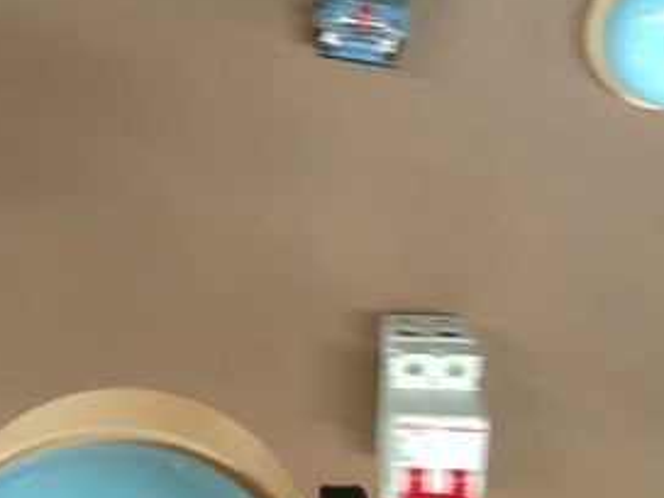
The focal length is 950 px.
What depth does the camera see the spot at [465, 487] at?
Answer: 412mm
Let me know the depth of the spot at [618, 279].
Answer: 449mm
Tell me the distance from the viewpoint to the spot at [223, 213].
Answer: 435mm
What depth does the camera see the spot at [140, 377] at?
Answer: 466mm
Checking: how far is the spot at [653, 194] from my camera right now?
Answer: 435mm
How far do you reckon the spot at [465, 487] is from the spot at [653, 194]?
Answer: 150mm
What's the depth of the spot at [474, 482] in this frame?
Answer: 412mm
